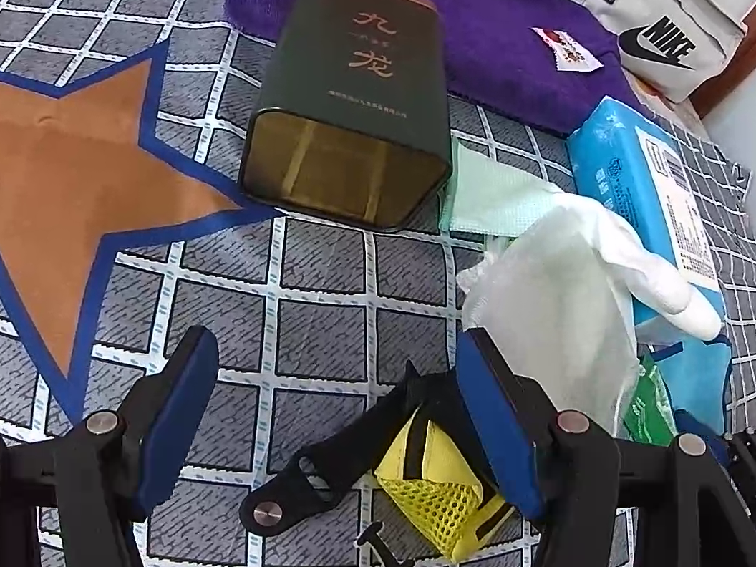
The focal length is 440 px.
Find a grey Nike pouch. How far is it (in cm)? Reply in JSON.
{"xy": [653, 33], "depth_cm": 39.1}
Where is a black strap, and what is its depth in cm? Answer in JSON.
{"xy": [342, 454], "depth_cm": 15.2}
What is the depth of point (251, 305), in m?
0.17
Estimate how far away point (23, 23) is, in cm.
20.3
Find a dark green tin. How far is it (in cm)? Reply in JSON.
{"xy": [359, 112], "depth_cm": 15.9}
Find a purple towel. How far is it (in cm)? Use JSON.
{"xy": [495, 33], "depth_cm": 34.5}
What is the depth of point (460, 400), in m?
0.15
